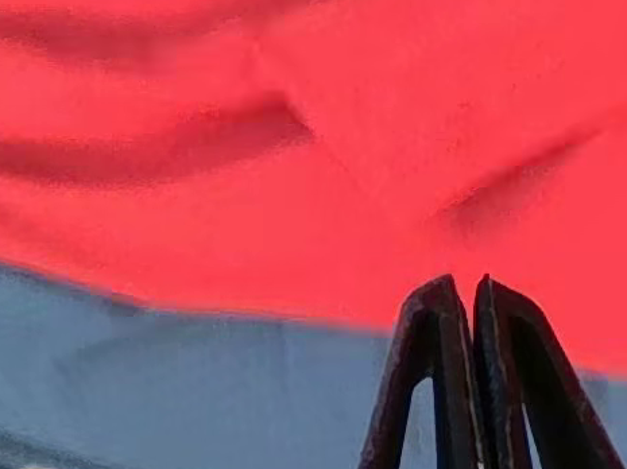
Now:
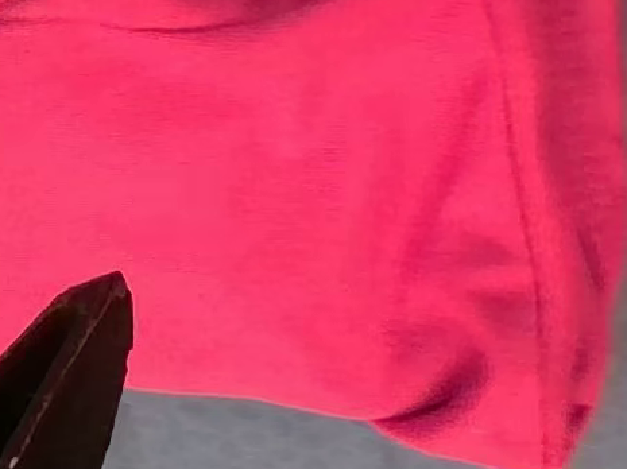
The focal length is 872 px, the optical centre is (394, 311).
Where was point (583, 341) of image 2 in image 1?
out of view
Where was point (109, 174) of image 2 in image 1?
out of view
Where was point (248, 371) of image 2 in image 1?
out of view
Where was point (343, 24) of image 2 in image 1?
out of view
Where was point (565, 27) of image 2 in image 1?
out of view
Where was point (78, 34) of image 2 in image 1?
out of view
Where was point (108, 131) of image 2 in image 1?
out of view
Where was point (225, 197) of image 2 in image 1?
out of view
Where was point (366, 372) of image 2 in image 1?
out of view
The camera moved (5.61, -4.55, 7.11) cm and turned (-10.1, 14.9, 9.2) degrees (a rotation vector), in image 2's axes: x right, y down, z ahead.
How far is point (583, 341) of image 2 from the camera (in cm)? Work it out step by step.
In image 1: out of view, so can't triangulate
Depth by eye ≈ 14.2 cm
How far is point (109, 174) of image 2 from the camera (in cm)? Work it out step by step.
In image 1: out of view, so can't triangulate
Depth by eye ≈ 14.8 cm
